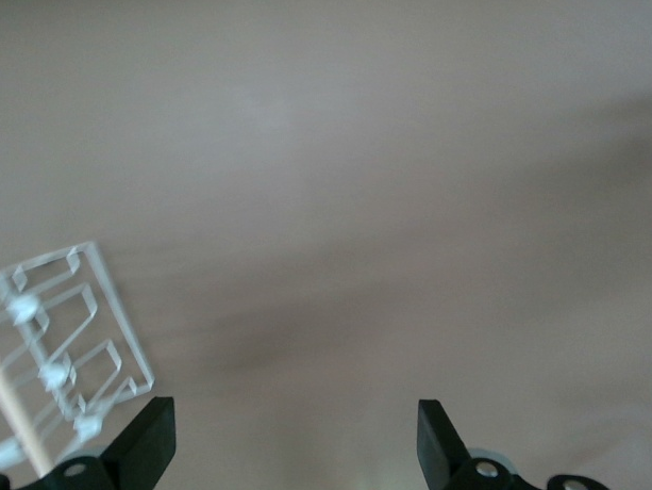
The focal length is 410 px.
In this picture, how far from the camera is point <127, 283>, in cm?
About 58.4 centimeters.
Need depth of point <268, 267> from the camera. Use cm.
About 60.1 centimeters.
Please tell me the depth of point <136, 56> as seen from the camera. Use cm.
About 53.3 centimeters.
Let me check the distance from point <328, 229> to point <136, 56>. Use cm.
About 34.0 centimeters.
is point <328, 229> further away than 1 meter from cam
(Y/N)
N.
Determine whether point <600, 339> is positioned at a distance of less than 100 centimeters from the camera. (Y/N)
Y.
